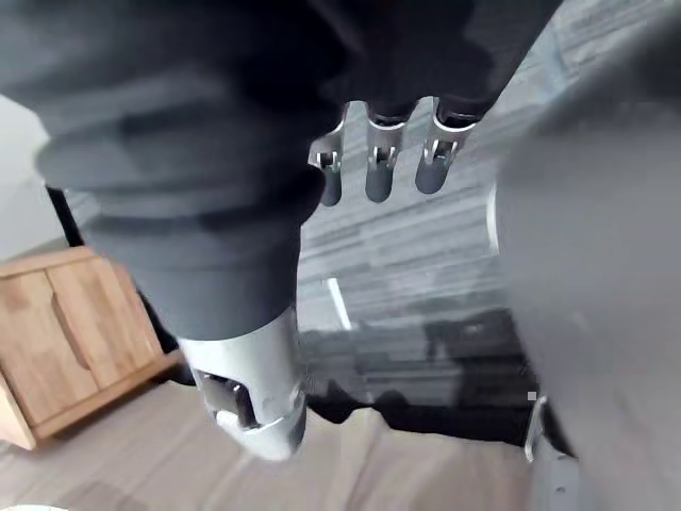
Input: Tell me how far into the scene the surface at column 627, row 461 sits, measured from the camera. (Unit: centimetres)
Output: About 10.9 cm.
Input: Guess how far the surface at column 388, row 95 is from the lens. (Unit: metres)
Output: It's 0.087 m away.
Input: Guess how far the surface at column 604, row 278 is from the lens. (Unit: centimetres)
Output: Its depth is about 12.1 cm.
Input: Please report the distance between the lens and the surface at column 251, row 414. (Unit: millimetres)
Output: Roughly 75 mm from the viewpoint.
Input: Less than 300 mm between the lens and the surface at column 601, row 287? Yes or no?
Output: yes
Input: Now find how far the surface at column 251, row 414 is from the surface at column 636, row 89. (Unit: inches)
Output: My estimate is 7.0 in.
